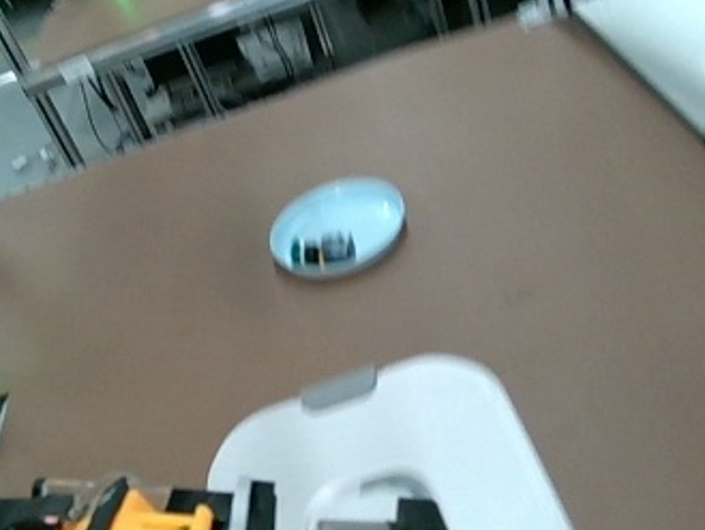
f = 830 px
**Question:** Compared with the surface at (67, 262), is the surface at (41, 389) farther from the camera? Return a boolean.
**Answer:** false

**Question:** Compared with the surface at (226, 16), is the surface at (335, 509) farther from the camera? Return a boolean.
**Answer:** false

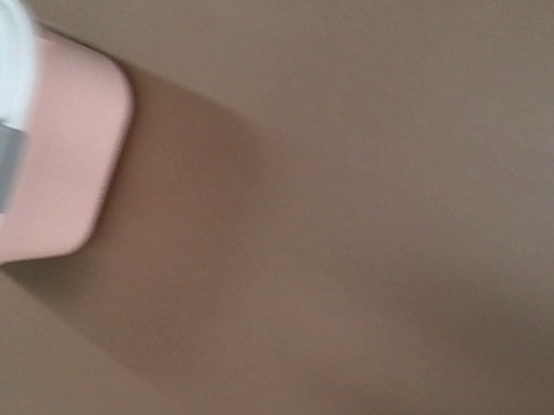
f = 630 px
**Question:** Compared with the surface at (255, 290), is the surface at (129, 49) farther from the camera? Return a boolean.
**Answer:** true

